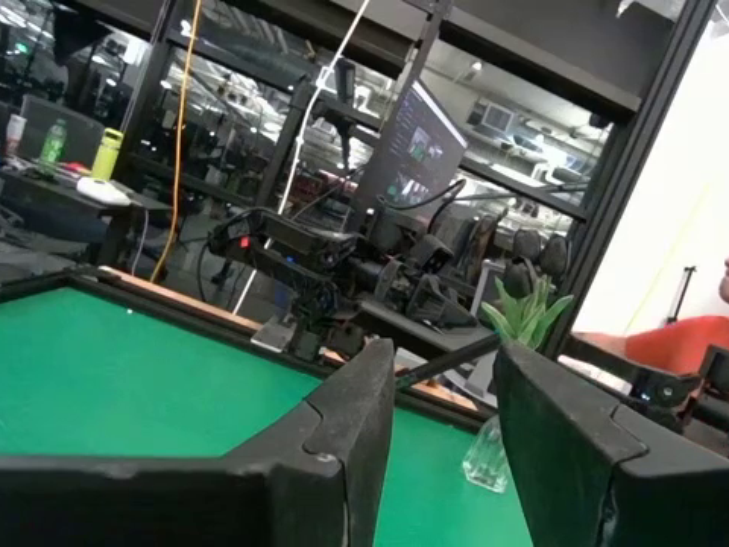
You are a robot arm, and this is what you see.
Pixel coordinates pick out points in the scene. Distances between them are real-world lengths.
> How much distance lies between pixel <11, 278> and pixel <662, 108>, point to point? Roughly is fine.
The distance from pixel <11, 278> to pixel <662, 108> is 98 cm.
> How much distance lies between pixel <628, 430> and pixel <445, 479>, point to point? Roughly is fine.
The distance from pixel <628, 430> to pixel <445, 479> is 60 cm.
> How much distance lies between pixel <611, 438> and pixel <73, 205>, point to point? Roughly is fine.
The distance from pixel <611, 438> to pixel <73, 205> is 231 cm.
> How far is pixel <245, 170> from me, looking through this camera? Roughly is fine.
In camera coordinates, pixel <245, 170> has a depth of 368 cm.
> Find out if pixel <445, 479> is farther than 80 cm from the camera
Nope
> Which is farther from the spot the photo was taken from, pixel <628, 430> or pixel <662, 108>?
Comparing pixel <628, 430> with pixel <662, 108>, the object at greater depth is pixel <662, 108>.
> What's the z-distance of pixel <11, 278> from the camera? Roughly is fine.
Pixel <11, 278> has a depth from the camera of 68 cm.
